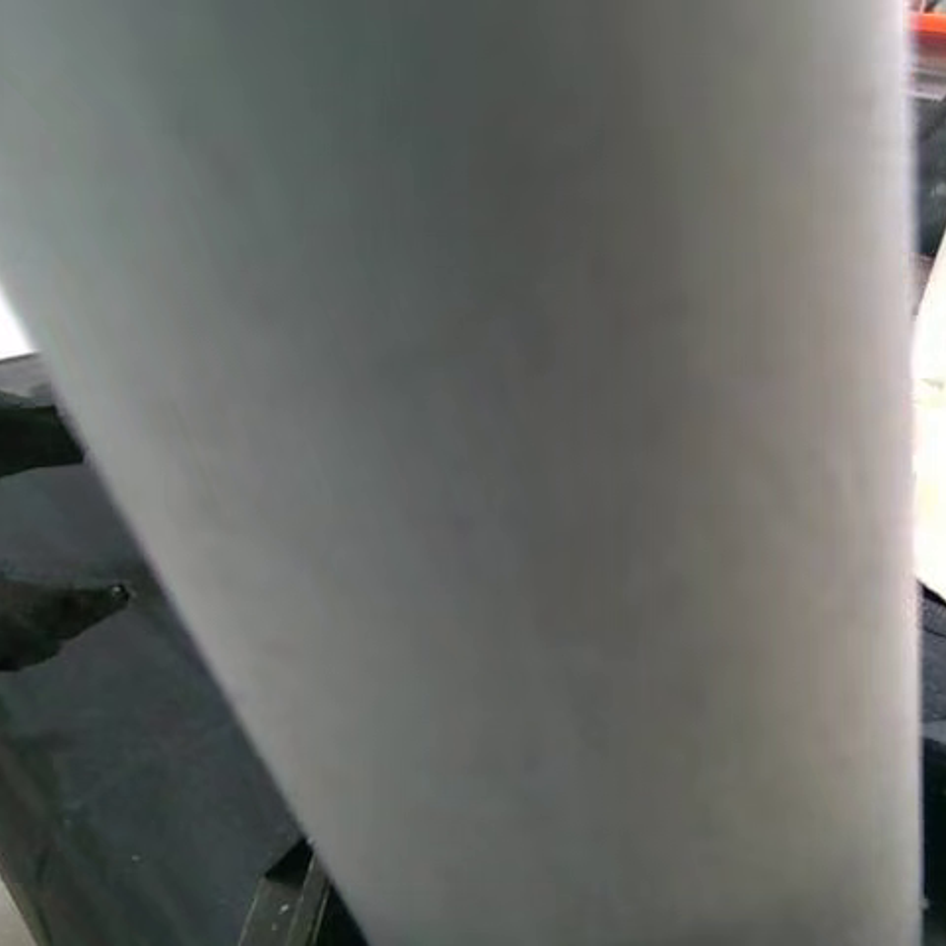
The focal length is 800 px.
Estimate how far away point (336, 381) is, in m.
0.046
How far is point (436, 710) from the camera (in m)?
0.056
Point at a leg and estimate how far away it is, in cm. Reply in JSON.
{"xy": [519, 454], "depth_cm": 4.8}
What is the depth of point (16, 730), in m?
0.238
